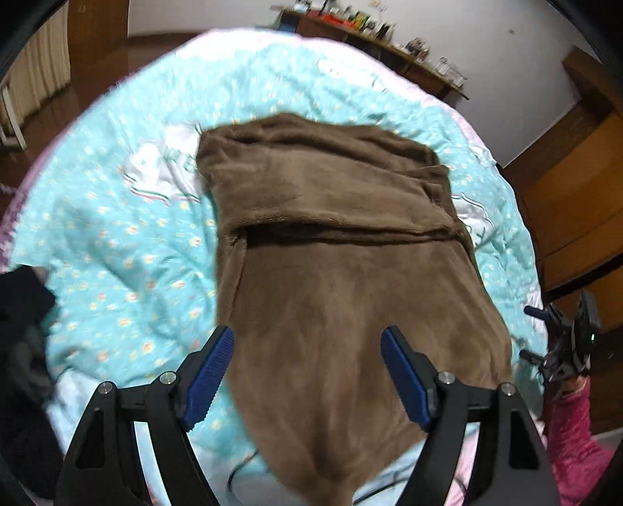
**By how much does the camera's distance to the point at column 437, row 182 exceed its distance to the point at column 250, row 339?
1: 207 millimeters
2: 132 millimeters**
1: 207 millimeters

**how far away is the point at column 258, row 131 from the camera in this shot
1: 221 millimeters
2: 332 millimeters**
2: 332 millimeters

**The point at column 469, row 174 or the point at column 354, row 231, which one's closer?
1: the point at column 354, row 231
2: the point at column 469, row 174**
1: the point at column 354, row 231

